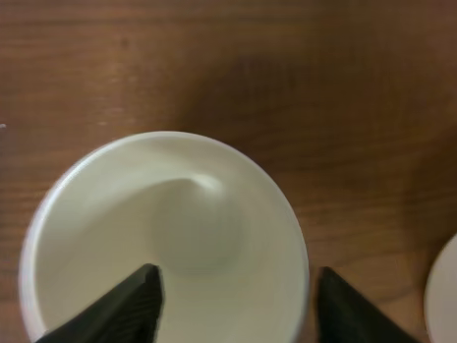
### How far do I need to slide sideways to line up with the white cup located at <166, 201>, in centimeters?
For the white cup located at <166, 201>: 3.6 centimeters left.

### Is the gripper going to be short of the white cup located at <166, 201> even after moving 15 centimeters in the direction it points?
No.

